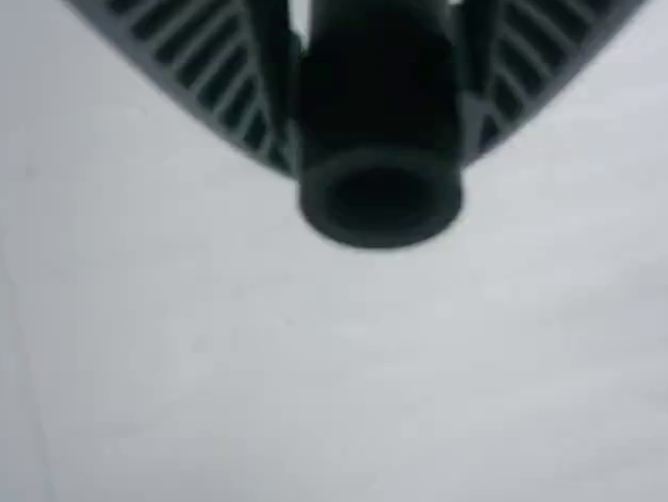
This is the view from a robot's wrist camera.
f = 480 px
Depth reading at the sleeve at pixel (380, 192)? No need to be exact.
Answer:
Looks like 8 centimeters.
How far from the point at (376, 197) is the point at (451, 85)? No need to be exact.
Answer:
Close to 2 centimeters.
What's the distance from my viewpoint to the point at (397, 109)? No need to be exact.
Answer:
I'd say 7 centimeters.
In this picture, how far from the camera is the point at (451, 85)? No need to be exact.
Answer:
8 centimeters or so.
What distance separates the sleeve at pixel (380, 192) from the point at (435, 79)? No need to be exact.
Answer:
I'd say 2 centimeters.
